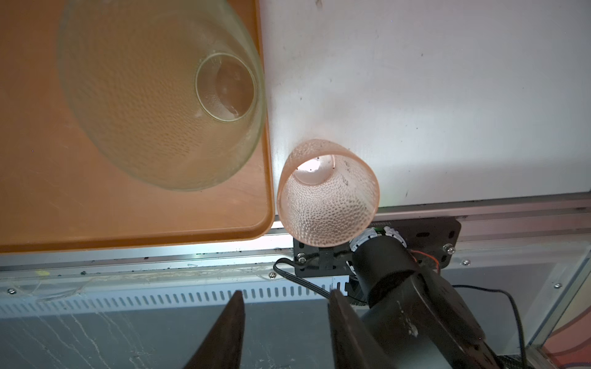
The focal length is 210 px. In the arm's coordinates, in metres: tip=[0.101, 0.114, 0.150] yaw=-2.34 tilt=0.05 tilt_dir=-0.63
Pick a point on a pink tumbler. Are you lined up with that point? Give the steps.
Pink tumbler: at (327, 197)
Where the gripper would land: (282, 177)
Offset right in the image: about 0.046 m
Offset up in the image: about -0.013 m
Image right, in the arm's axes = (cos(yaw), sin(yaw)) = (cos(-2.34), sin(-2.34)) = (-0.696, -0.718)
Image up, in the arm's axes = (-sin(yaw), cos(yaw)) = (0.718, -0.696)
Move = offset right * image right + offset up * image up = 0.046 * (-0.696, -0.718) + (-0.013) * (0.718, -0.696) = (-0.041, -0.024) m
Target = tip + move = (0.101, 0.114) + (-0.041, -0.024) = (0.060, 0.090) m
Distance to move = sqrt((-0.041)^2 + (-0.024)^2) = 0.048 m
Lined up (within 0.02 m)? 0.048 >= 0.02, so no
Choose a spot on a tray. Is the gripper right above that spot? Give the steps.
Tray: at (48, 208)
Where the gripper would land: (282, 177)
Offset right in the image: about -0.261 m
Offset up in the image: about -0.030 m
Image right, in the arm's axes = (cos(yaw), sin(yaw)) = (cos(-2.34), sin(-2.34)) = (-0.696, -0.718)
Image up, in the arm's axes = (-sin(yaw), cos(yaw)) = (0.718, -0.696)
Move = offset right * image right + offset up * image up = -0.261 * (-0.696, -0.718) + (-0.030) * (0.718, -0.696) = (0.160, 0.208) m
Target = tip + move = (0.101, 0.114) + (0.160, 0.208) = (0.261, 0.322) m
Distance to move = sqrt(0.160^2 + 0.208^2) = 0.262 m
Lined up (within 0.02 m)? 0.262 >= 0.02, so no
